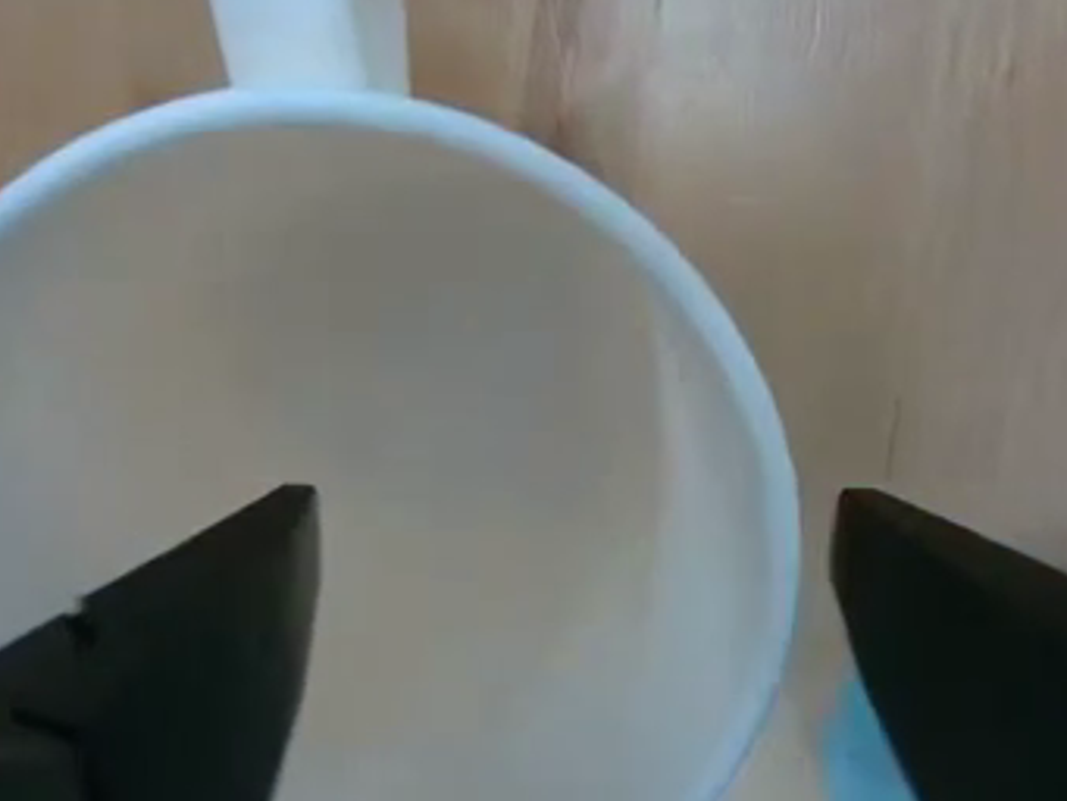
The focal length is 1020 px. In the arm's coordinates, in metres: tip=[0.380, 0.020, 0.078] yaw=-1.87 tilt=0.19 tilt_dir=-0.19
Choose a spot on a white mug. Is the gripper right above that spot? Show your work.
White mug: pixel (467, 389)
Going straight down, the gripper lands at: (557, 409)
Offset right in the picture ≈ -0.015 m
Offset up in the picture ≈ 0.004 m
Picture right, in the arm's axes = (cos(yaw), sin(yaw)) = (cos(-1.87), sin(-1.87)) = (-0.295, -0.956)
Picture up, in the arm's axes = (-sin(yaw), cos(yaw)) = (0.956, -0.295)
Move = offset right × picture right + offset up × picture up = -0.015 × (-0.295, -0.956) + 0.004 × (0.956, -0.295) = (0.008, 0.013) m
Target = tip + move = (0.380, 0.020) + (0.008, 0.013) = (0.388, 0.033) m
Length of the move = √(0.008² + 0.013²) = 0.015 m
Lined up (within 0.02 m)? 0.015 < 0.02, so yes
